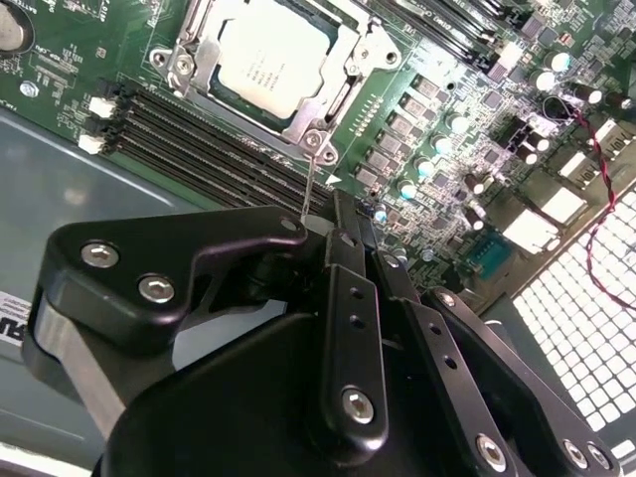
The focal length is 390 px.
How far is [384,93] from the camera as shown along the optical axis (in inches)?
7.51

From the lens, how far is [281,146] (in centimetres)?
20.4

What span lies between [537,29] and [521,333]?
0.447 feet

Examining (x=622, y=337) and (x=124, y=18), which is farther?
(x=124, y=18)

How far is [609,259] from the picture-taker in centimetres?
16.6

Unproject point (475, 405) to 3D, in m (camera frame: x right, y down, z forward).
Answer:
(0.030, 0.032, 0.075)

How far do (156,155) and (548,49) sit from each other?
19.8 cm

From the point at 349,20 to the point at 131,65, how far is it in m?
0.105

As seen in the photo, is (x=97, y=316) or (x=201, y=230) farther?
(x=201, y=230)

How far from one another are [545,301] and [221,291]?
159 millimetres

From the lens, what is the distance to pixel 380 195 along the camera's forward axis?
0.217 m

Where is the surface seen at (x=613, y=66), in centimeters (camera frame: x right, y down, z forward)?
(13.9, -8.0, 18.2)

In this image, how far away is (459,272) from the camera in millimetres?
232

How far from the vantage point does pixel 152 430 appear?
5.3cm

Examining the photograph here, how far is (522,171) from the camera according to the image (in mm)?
208

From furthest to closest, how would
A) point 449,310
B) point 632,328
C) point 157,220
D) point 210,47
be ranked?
point 210,47, point 632,328, point 449,310, point 157,220

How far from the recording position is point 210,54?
0.582 ft

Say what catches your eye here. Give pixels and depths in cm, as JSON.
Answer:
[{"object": "cpu cover", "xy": [334, 78], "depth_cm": 18.2}]
